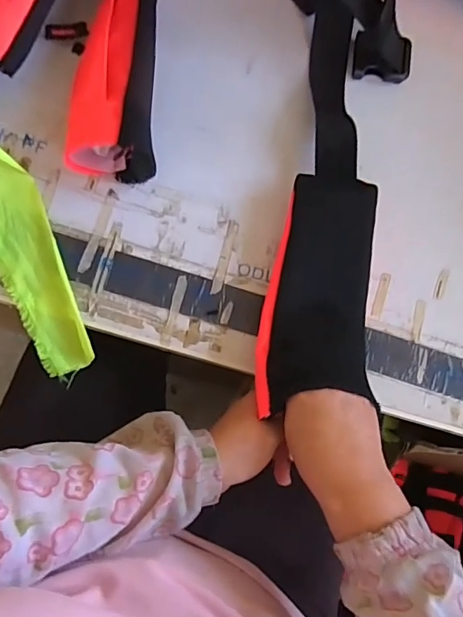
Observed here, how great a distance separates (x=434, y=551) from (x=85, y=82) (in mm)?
456

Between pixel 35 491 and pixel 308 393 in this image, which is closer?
pixel 35 491

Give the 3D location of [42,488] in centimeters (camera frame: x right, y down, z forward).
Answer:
(-12.5, 12.0, 31.9)

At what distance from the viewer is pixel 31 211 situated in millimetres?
459

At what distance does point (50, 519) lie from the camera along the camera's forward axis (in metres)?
0.31

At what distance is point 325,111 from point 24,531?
425 millimetres

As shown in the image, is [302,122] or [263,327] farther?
[302,122]

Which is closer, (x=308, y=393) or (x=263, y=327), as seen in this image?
(x=308, y=393)

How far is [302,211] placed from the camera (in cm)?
44.9

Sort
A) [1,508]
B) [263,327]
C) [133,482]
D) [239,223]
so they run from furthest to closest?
[239,223] → [263,327] → [133,482] → [1,508]

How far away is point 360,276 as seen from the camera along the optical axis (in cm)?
44.9

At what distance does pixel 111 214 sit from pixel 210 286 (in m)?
0.11

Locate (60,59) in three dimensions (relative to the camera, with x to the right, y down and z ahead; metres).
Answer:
(-0.158, -0.228, 0.493)

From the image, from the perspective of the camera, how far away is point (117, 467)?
35.2 cm

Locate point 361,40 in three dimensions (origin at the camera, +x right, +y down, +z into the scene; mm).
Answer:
(127, -258, 512)

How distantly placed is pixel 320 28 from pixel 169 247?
0.845 feet

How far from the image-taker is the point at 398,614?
0.28 m

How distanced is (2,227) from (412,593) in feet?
1.43

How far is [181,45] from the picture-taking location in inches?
19.89

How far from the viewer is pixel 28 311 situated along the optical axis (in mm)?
441

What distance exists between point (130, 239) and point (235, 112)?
0.529ft

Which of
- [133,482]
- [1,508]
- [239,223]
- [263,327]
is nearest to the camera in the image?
[1,508]

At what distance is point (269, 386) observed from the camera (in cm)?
39.4
